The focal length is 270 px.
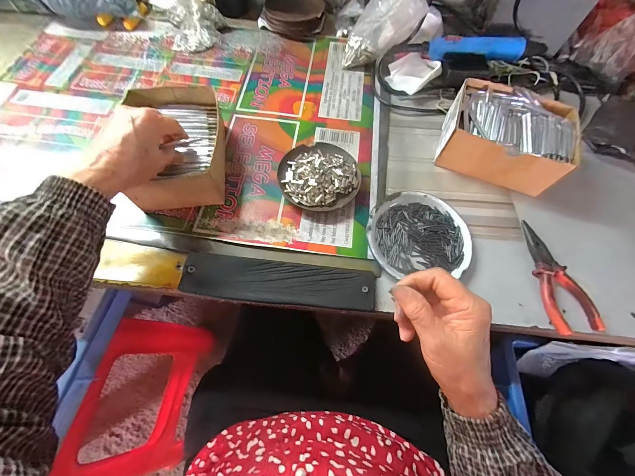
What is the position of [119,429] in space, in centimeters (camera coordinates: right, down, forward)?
(-56.9, 55.2, 78.8)

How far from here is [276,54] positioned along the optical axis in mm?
514

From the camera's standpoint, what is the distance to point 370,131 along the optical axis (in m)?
0.448

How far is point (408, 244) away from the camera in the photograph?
0.360 metres

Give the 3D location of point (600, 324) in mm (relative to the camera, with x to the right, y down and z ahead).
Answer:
(329, 101, 318)

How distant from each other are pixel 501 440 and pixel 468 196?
0.302 m

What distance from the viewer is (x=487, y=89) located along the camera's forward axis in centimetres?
40.8

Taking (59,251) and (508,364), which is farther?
(508,364)

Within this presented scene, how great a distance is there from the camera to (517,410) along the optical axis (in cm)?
37.4

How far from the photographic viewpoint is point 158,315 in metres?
0.923

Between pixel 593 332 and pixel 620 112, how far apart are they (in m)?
0.376

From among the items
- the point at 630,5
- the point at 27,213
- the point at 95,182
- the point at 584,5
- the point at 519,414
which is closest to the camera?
the point at 27,213

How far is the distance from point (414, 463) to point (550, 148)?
443mm

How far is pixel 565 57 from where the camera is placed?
1.760 ft

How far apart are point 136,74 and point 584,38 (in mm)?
832

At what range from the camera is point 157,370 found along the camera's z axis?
89.9cm

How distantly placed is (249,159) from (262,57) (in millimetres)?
238

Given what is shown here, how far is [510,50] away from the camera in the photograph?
1.547 ft

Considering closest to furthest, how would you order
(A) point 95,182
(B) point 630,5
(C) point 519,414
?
(A) point 95,182 → (C) point 519,414 → (B) point 630,5

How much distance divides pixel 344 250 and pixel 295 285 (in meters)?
0.079

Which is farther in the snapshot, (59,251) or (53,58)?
(53,58)

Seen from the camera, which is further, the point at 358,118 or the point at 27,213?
the point at 358,118

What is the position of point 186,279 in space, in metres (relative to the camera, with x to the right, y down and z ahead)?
(-0.154, 0.049, 0.323)
